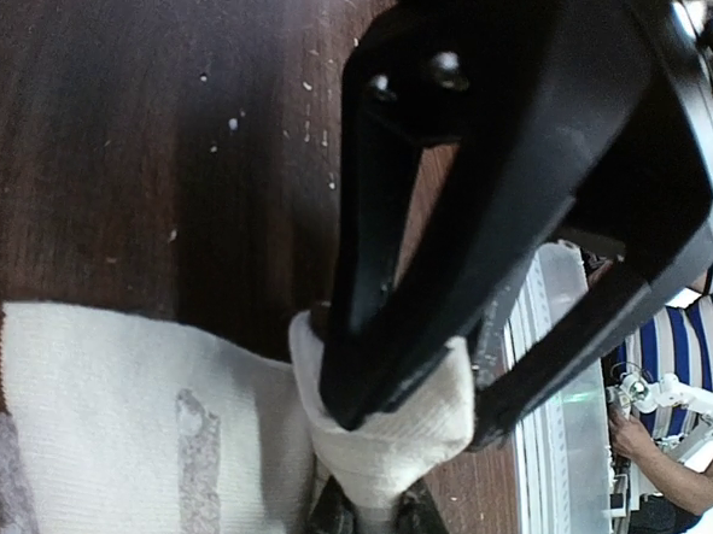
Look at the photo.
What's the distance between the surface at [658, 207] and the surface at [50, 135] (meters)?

0.125 meters.

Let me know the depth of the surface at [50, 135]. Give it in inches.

2.5 inches.

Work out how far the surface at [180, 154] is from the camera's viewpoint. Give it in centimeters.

9.1 centimeters.

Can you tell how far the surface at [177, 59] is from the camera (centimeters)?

9.5 centimeters.

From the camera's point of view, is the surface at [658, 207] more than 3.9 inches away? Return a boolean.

False

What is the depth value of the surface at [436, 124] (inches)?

2.9 inches.

